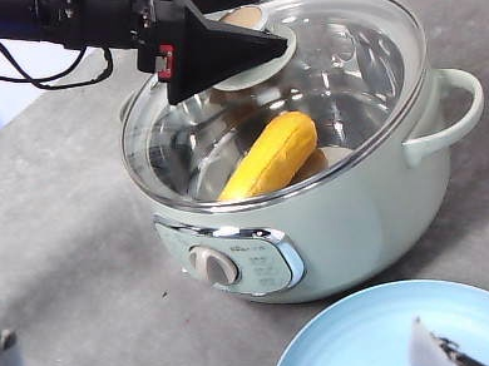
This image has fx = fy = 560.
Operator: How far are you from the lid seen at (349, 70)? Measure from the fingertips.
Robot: 40.3 centimetres
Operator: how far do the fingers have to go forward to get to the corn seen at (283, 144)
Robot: 34.5 centimetres
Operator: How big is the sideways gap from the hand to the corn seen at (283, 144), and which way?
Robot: 5.3 centimetres right
